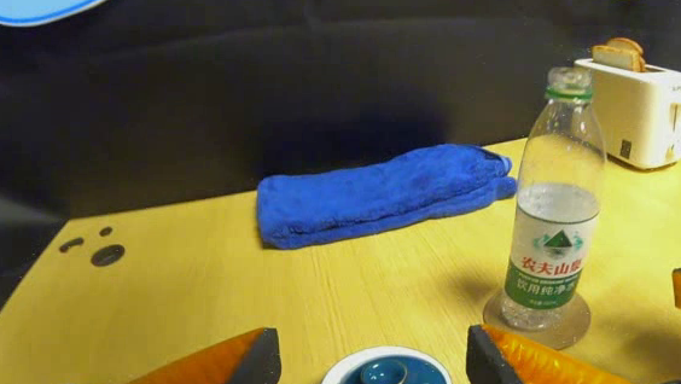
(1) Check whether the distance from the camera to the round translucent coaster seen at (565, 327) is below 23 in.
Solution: yes
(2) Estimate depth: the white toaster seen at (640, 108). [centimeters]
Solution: 42.5 cm
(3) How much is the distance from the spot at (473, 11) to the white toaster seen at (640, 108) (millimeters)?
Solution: 296 mm
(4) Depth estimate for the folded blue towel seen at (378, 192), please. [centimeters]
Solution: 52.1 cm
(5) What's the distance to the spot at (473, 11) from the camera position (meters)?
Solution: 0.451 m
